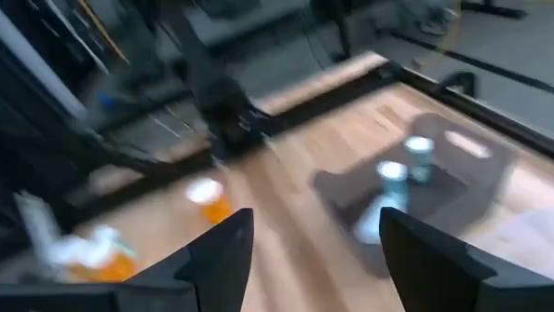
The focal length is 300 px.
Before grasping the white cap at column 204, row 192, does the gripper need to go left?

Yes

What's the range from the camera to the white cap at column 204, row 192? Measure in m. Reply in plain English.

The z-distance from the camera to the white cap at column 204, row 192 is 0.446 m.

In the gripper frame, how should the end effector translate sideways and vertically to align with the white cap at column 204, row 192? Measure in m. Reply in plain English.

In gripper coordinates, pointing the fingers straight at the white cap at column 204, row 192 calls for a shift of 0.142 m to the left and 0.136 m down.

